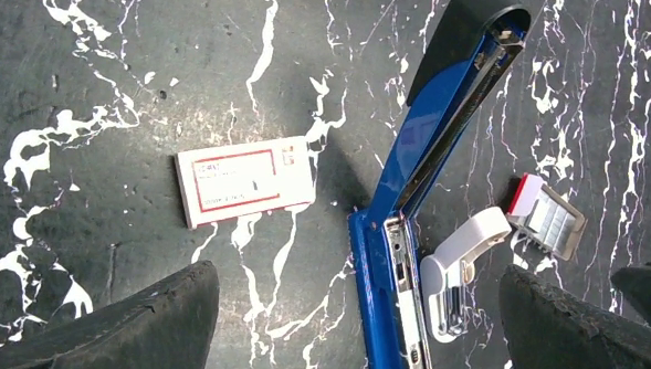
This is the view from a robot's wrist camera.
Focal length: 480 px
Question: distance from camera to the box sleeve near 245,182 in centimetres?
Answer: Approx. 25.6 cm.

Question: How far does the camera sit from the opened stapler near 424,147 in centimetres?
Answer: Approx. 22.4 cm.

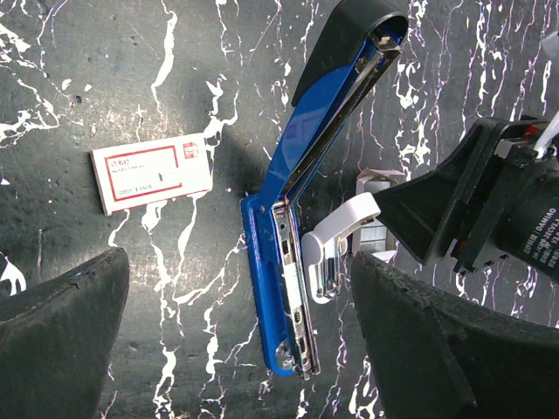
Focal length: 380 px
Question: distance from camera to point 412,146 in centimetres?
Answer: Approx. 37.2 cm.

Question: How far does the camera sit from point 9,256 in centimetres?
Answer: Approx. 19.8 cm.

